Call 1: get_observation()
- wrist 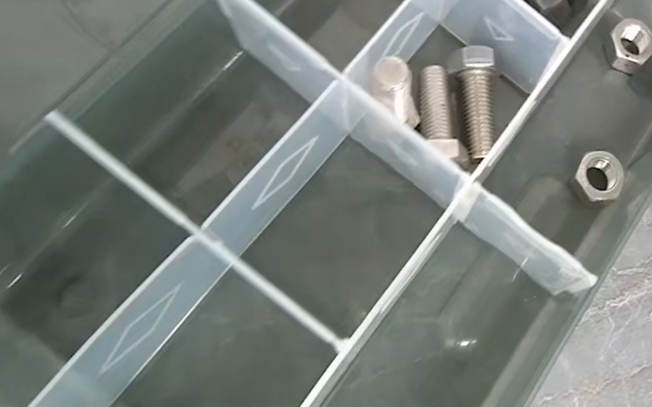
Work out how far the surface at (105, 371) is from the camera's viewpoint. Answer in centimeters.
The depth is 23cm.
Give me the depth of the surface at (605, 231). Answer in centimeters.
24cm from the camera.
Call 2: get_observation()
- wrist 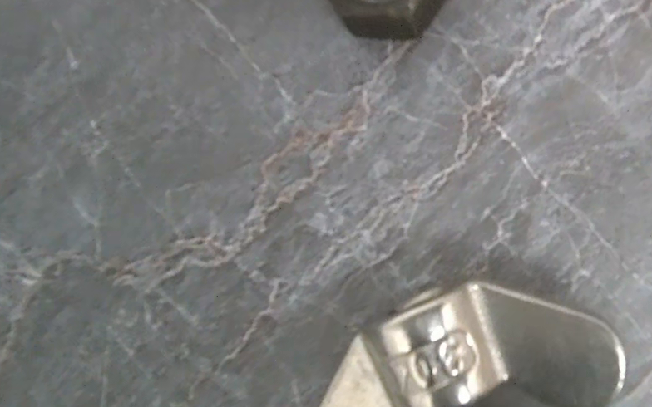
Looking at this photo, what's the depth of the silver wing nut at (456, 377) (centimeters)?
Roughly 8cm from the viewpoint.
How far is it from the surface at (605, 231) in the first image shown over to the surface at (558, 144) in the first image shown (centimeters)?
roughly 5cm
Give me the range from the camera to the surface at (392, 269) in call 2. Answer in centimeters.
It's roughly 10cm from the lens.
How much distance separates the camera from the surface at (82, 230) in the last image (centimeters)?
It's roughly 12cm from the lens.
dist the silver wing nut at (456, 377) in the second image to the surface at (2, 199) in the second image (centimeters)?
Estimated: 9cm.
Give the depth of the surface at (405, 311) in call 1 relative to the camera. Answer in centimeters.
Maybe 25cm.
